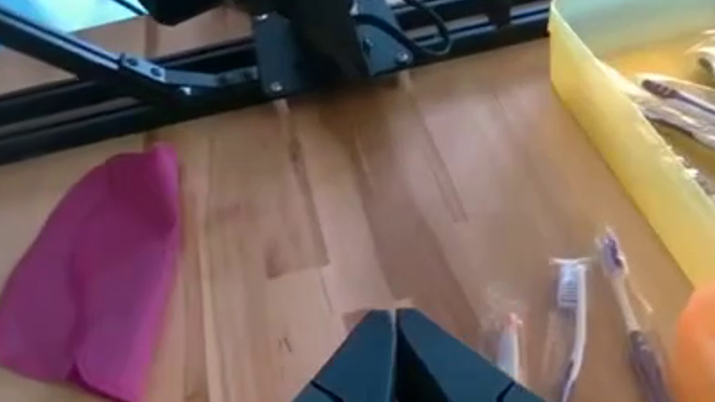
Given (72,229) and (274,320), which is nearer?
(274,320)

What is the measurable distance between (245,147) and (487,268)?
8.58 inches

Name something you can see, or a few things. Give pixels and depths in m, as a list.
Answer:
- flat magenta cloth (93, 276): 0.393 m

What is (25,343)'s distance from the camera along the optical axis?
0.37 metres

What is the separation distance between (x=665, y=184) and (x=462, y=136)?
15.3 cm

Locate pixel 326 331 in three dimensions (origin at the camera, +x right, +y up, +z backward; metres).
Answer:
(-0.019, -0.081, -0.355)

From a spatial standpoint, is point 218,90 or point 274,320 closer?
point 274,320

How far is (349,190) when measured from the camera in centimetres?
43.0

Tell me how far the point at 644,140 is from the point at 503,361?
0.16m

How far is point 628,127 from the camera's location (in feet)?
1.23

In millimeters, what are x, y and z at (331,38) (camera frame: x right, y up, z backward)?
(-8, 50, -180)

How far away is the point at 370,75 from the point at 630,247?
23.8cm

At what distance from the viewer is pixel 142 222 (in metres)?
0.42

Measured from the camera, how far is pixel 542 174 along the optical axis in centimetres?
42.0

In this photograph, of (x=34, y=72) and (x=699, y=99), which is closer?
(x=699, y=99)

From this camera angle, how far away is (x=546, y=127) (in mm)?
449

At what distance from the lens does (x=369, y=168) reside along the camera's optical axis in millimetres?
441

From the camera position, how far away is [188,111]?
1.619 ft
